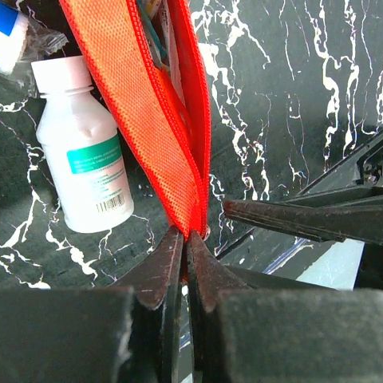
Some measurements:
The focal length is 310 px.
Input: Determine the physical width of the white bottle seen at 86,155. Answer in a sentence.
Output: Edge to edge, the white bottle seen at 86,155 spans 41 mm.
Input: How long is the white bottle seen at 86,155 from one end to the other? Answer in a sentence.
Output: The actual length of the white bottle seen at 86,155 is close to 98 mm.
